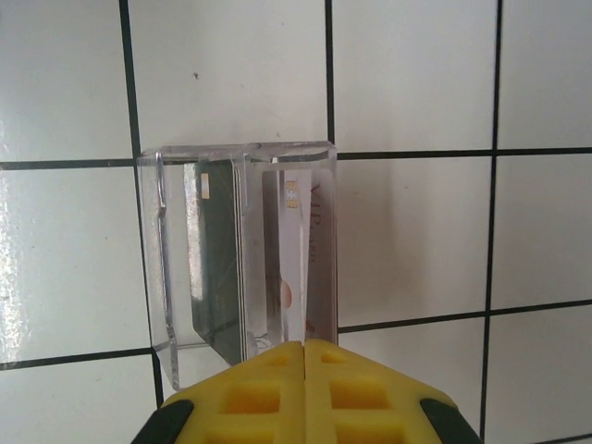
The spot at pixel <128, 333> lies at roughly 191mm from the camera.
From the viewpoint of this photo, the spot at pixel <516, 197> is 222mm away.
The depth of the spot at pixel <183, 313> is 194mm.
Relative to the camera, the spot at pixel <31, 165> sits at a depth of 173mm.
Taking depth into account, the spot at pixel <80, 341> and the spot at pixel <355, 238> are 156mm apart.
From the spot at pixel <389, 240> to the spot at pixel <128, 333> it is 152mm.
